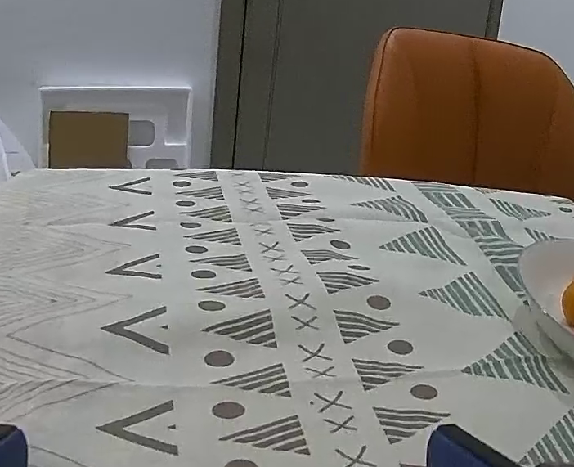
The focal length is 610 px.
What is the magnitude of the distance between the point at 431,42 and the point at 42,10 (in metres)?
1.219

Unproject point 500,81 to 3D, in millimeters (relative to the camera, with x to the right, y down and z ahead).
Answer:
(366, -263, 977)

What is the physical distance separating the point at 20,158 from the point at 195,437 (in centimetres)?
153.6

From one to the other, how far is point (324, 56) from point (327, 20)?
0.112 meters

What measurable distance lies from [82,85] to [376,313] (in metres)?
1.530

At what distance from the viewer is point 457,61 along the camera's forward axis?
95.6 centimetres

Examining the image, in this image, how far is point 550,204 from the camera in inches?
28.18

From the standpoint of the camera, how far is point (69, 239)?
19.39 inches

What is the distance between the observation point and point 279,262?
489 millimetres

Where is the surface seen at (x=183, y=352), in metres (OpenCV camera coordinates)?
(-0.065, 0.075, 0.375)

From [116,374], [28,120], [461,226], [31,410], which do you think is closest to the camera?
[31,410]

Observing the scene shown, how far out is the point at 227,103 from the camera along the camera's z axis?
1.836m

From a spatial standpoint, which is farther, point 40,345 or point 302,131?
point 302,131

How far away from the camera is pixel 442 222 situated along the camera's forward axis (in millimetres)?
600

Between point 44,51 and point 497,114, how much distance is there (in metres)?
1.323

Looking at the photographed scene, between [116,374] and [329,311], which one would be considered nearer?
[116,374]

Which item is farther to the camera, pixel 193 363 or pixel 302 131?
pixel 302 131

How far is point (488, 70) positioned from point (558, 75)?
14.1 centimetres

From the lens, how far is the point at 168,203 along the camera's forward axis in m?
0.574

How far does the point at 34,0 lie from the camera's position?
1597 millimetres

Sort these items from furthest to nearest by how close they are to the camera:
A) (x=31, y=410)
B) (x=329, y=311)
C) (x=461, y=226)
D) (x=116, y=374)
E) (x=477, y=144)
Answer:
1. (x=477, y=144)
2. (x=461, y=226)
3. (x=329, y=311)
4. (x=116, y=374)
5. (x=31, y=410)

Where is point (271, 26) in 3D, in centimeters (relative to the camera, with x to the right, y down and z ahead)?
(-3.9, -62.3, 175.7)

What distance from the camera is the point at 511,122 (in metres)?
0.985
